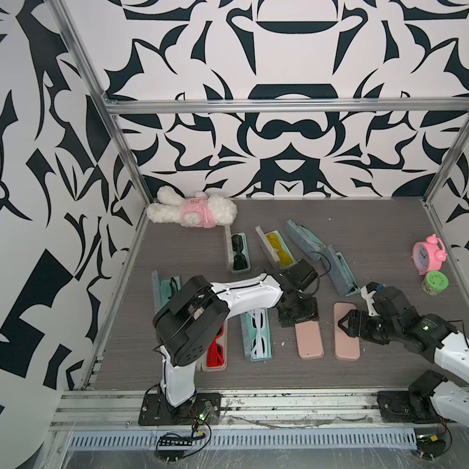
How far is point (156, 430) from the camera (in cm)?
72.1
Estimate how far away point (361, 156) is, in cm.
112.2
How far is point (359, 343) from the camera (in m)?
0.836
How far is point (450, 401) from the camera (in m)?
0.605
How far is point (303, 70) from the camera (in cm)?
88.2
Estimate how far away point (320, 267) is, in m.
1.021
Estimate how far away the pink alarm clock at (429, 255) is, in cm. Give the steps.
Physical size ≈ 12.5 cm
Endpoints: (413, 263), (445, 247)
Size in the image = sqrt((445 - 413)^2 + (263 - 247)^2) = 36 px
Focal length ≈ 300 px
Depth = focal length * physical size / size in the image = 300 * 12.5 / 36 = 104.2 cm
